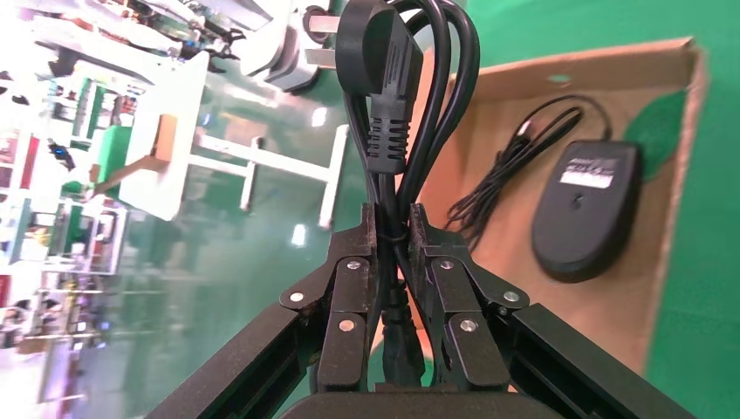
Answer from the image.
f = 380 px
Is a mouse in the frame? Reply YES or NO.
YES.
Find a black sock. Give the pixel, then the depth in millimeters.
This photo doesn't show any black sock.
